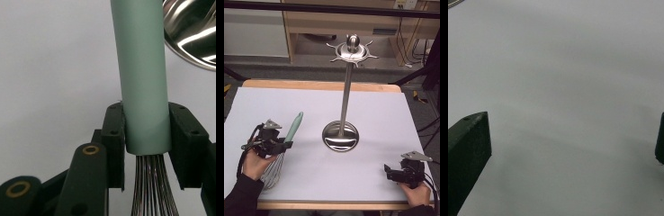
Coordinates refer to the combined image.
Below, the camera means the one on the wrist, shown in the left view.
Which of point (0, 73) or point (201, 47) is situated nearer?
point (0, 73)

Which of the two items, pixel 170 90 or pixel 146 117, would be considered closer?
pixel 146 117

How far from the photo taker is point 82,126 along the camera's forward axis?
183 mm

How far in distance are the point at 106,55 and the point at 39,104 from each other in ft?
0.29

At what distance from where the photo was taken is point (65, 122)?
0.603 feet

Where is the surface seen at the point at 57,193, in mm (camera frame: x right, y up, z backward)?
(-17, -29, -67)

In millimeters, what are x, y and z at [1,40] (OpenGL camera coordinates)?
(-113, 73, -217)

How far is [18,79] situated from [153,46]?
0.524 ft

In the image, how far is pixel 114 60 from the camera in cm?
21.6

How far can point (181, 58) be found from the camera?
0.22m

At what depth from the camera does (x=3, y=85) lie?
7.67 inches

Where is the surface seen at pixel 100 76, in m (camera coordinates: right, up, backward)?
(-0.007, 0.033, -0.206)

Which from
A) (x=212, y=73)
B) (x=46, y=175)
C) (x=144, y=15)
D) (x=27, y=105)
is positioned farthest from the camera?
(x=212, y=73)

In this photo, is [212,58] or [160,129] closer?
[160,129]

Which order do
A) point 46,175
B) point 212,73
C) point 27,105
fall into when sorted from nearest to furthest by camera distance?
point 46,175 → point 27,105 → point 212,73

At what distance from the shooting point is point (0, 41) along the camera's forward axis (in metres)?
0.22

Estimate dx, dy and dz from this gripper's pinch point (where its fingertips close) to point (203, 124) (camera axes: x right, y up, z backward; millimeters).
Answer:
(76, -11, -79)

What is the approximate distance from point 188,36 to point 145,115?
0.19 metres

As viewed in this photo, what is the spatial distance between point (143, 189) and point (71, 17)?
218 mm

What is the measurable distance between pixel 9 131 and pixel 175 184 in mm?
153

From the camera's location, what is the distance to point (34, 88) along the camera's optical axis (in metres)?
0.20

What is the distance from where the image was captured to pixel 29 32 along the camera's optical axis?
22.3cm

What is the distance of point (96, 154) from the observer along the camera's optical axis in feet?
0.23

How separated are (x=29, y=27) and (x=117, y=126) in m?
0.20

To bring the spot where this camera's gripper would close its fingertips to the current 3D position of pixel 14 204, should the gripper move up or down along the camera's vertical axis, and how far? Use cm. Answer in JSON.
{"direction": "down", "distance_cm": 1.9}

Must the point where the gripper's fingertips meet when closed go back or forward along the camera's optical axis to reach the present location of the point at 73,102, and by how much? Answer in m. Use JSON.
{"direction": "forward", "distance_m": 0.081}

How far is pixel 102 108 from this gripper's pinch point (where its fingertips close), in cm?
8.4
